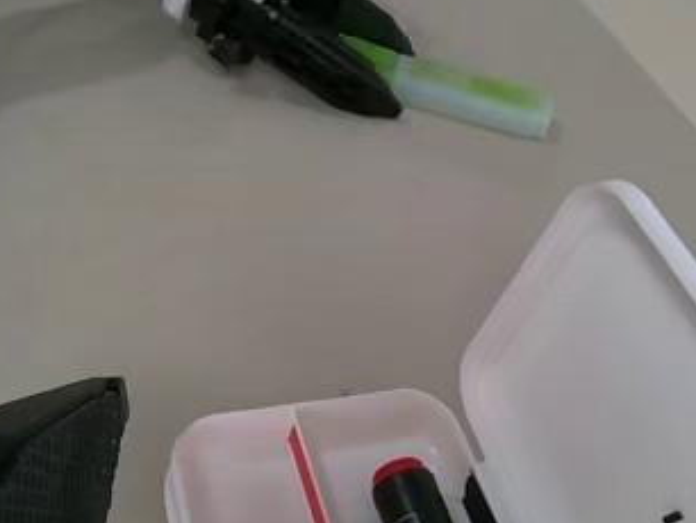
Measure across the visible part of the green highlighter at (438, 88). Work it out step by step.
Physical span: about 8.8 cm
Edges: (377, 71), (550, 119)
Span in the image = sqrt((550 - 377)^2 + (119 - 71)^2) = 180 px
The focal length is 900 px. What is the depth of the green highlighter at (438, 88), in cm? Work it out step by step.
Depth = focal length * physical span / span in the image = 900 * 8.8 / 180 = 44.0 cm
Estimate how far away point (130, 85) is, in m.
0.411
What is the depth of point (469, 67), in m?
0.483
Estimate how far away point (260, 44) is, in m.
0.408
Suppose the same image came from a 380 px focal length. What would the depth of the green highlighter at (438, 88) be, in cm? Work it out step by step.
Depth = focal length * physical span / span in the image = 380 * 8.8 / 180 = 18.6 cm
